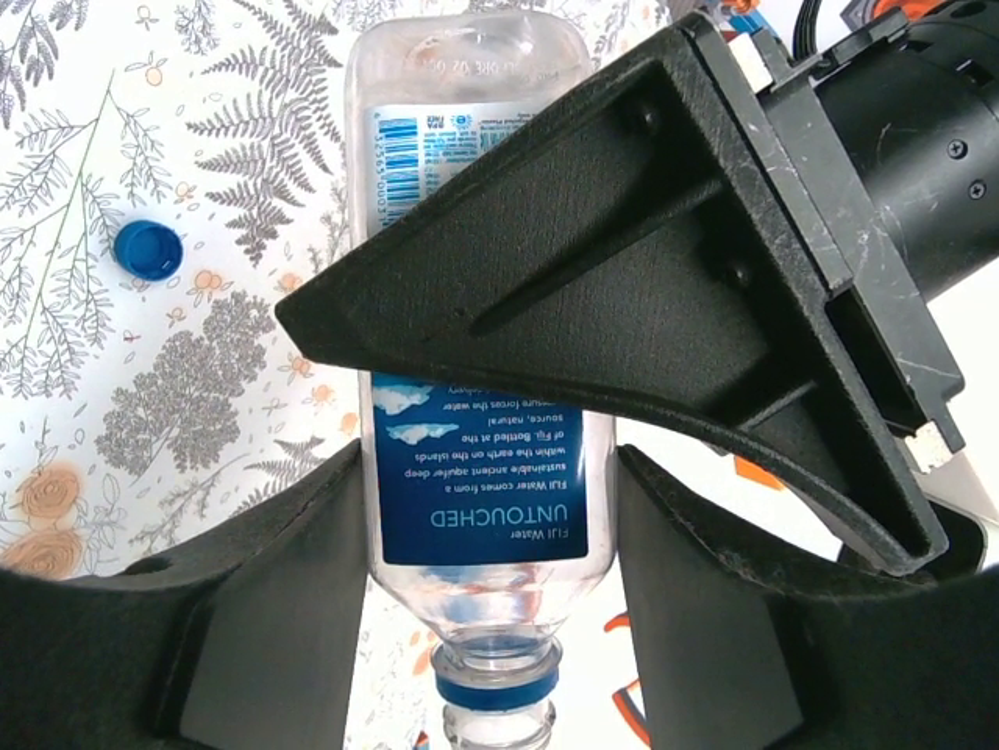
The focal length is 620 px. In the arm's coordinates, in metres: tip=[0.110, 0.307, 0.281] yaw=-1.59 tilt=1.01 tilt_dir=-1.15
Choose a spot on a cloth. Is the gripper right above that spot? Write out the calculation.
Cloth: pixel (234, 188)
Going straight down, the gripper lands at: (23, 254)
Gap right in the image ≈ 0.114 m
Gap up in the image ≈ 0.011 m
Image right, in the arm's axes = (cos(yaw), sin(yaw)) = (cos(-1.59), sin(-1.59)) = (-0.019, -1.000)
Image up, in the arm's axes = (-sin(yaw), cos(yaw)) = (1.000, -0.019)
Move = gap right * image right + gap up * image up = 0.114 * (-0.019, -1.000) + 0.011 * (1.000, -0.019) = (0.009, -0.114) m
Goal = tip + move = (0.110, 0.307) + (0.009, -0.114) = (0.119, 0.193) m
Length of the move = sqrt(0.009^2 + (-0.114)^2) = 0.114 m
Lined up (within 0.02 m)? 0.114 >= 0.02, so no
